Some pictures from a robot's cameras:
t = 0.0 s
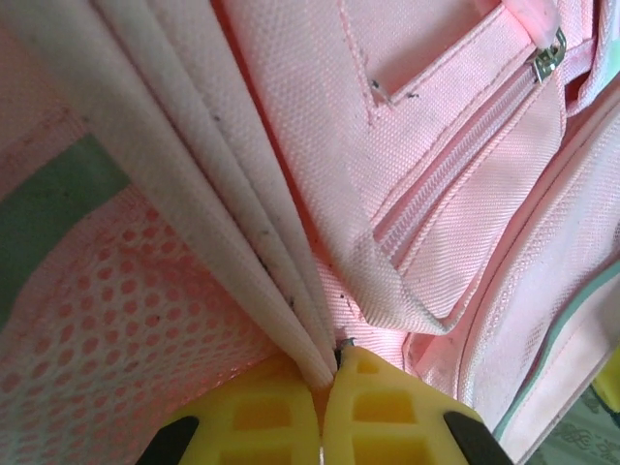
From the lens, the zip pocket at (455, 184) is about 10.9cm away.
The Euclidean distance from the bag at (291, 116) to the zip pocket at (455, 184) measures 5.9cm.
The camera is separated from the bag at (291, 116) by 7.2cm.
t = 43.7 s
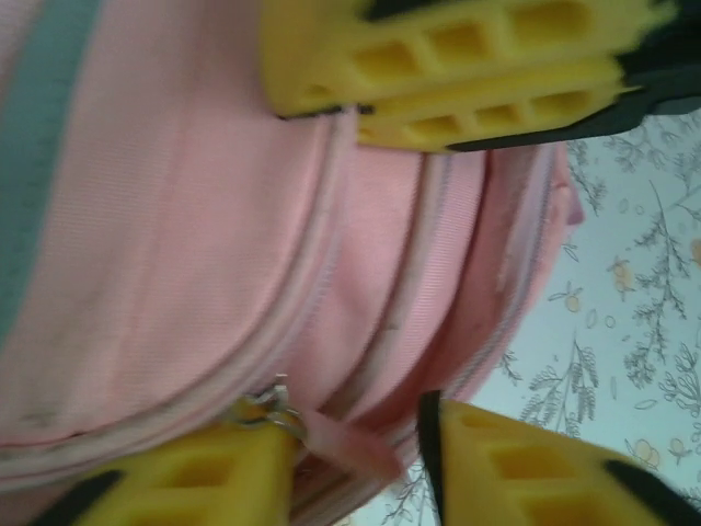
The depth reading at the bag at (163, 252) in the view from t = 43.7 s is 7.4cm.
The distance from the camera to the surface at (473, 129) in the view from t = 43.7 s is 8.4cm.
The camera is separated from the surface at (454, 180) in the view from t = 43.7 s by 11.0cm.
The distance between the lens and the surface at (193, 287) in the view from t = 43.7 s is 7.4cm.
